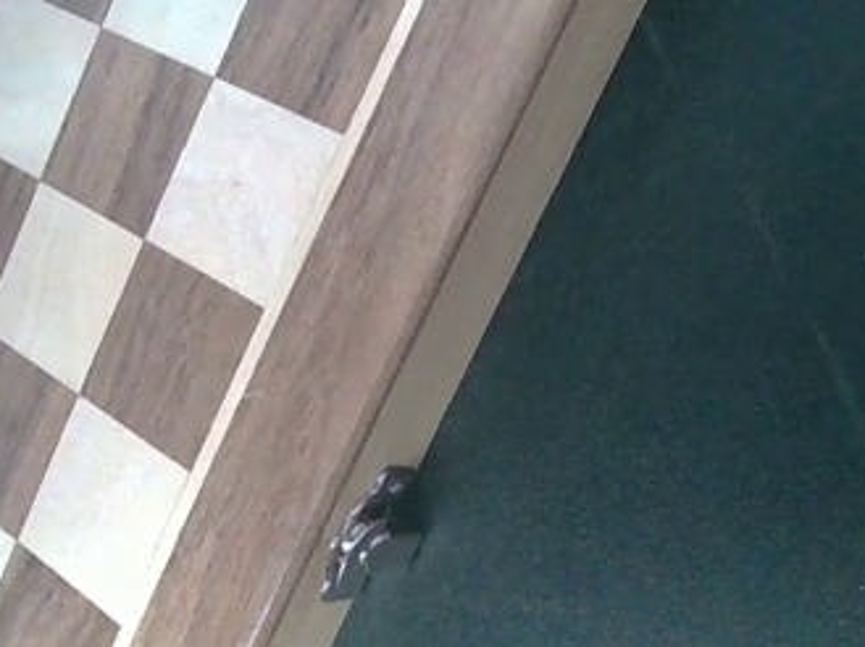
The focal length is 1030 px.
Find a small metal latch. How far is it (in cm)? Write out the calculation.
Location: (377, 540)
Edges: (339, 598), (409, 493)
Span in pixels = sqrt((409 - 339)^2 + (598 - 493)^2) = 126 px
Actual span ≈ 2.2 cm
Distance = focal length * actual span / span in pixels = 1030 * 2.2 / 126 = 18.0 cm
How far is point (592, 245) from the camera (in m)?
0.170
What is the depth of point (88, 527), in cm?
18.3
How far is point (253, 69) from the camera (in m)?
0.172
